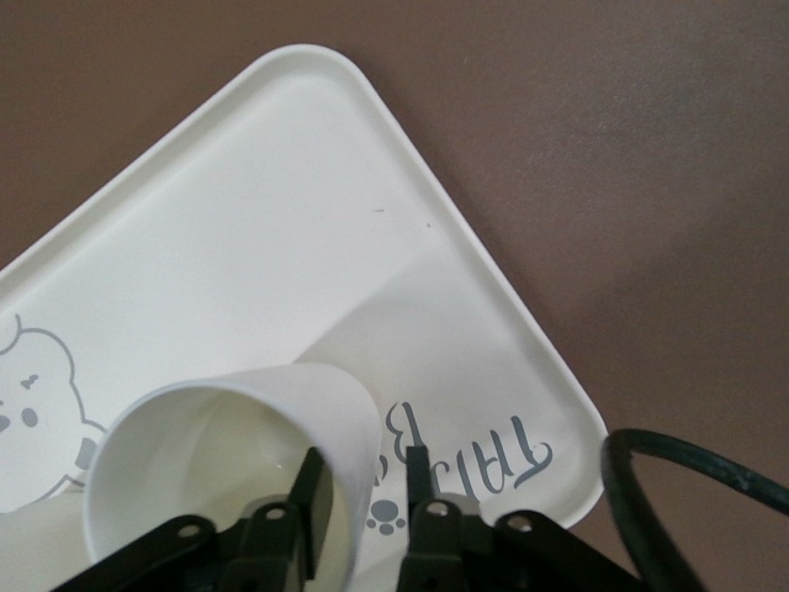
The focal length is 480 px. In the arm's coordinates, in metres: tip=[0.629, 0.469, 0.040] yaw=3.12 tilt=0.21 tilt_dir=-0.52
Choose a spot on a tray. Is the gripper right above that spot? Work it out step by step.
Tray: pixel (270, 196)
Going straight down, the gripper lands at: (366, 471)
Error right in the image: about -0.048 m
Error up in the image: about 0.103 m
Image right, in the arm's axes = (cos(yaw), sin(yaw)) = (cos(3.12), sin(3.12)) = (-1.000, 0.022)
Image up, in the arm's axes = (-sin(yaw), cos(yaw)) = (-0.022, -1.000)
Move = error right * image right + error up * image up = -0.048 * (-1.000, 0.022) + 0.103 * (-0.022, -1.000) = (0.046, -0.104) m
New position = tip + move = (0.629, 0.469) + (0.046, -0.104) = (0.675, 0.365) m
Length of the move = sqrt(0.046^2 + (-0.104)^2) = 0.114 m
Lined up (within 0.02 m)? 0.114 >= 0.02, so no
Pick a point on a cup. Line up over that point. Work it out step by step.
Cup: pixel (233, 456)
Going straight down, the gripper lands at: (366, 471)
Error right in the image: about -0.057 m
Error up in the image: about -0.001 m
Image right, in the arm's axes = (cos(yaw), sin(yaw)) = (cos(3.12), sin(3.12)) = (-1.000, 0.022)
Image up, in the arm's axes = (-sin(yaw), cos(yaw)) = (-0.022, -1.000)
Move = error right * image right + error up * image up = -0.057 * (-1.000, 0.022) + (-0.001) * (-0.022, -1.000) = (0.057, 0.000) m
New position = tip + move = (0.629, 0.469) + (0.057, 0.000) = (0.686, 0.469) m
Length of the move = sqrt(0.057^2 + 0.000^2) = 0.057 m
Lined up already (within 0.02 m)? 0.057 >= 0.02, so no
